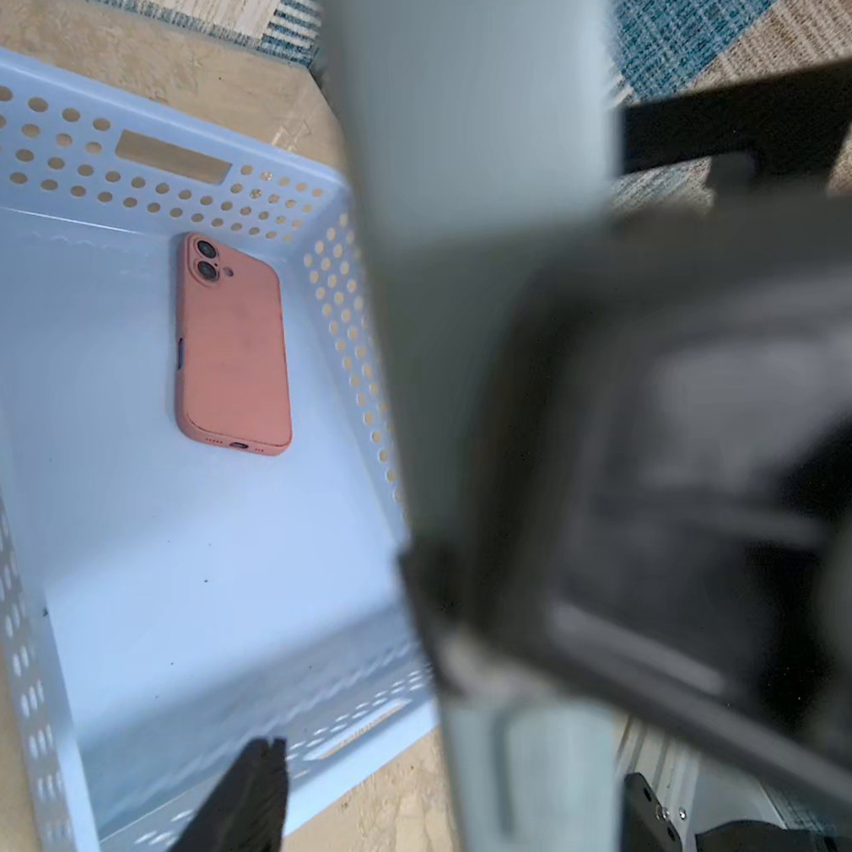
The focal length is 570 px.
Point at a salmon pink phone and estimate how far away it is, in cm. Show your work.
Pixel: (234, 345)
Edge pixels: (175, 344), (286, 344)
Apparent size = 286 - 175 = 111 px
Real size ≈ 7.4 cm
Distance from the camera = focal length × real size / apparent size = 570 × 7.4 / 111 = 38.0 cm
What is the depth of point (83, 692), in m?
0.241
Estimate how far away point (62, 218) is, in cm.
31.8
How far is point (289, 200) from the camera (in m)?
0.387
